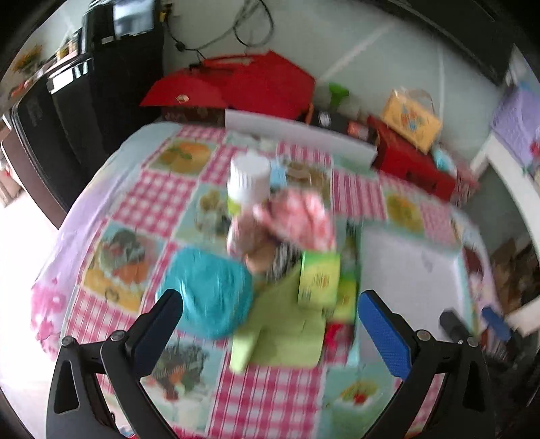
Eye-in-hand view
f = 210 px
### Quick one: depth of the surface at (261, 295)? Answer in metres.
0.223 m

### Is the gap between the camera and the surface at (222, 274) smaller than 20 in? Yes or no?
yes

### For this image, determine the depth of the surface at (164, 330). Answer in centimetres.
8.0 cm

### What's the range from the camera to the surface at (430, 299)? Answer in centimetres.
28.1 cm

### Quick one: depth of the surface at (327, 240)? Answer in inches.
10.3 in

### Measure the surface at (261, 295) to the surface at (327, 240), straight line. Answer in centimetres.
11.0 cm

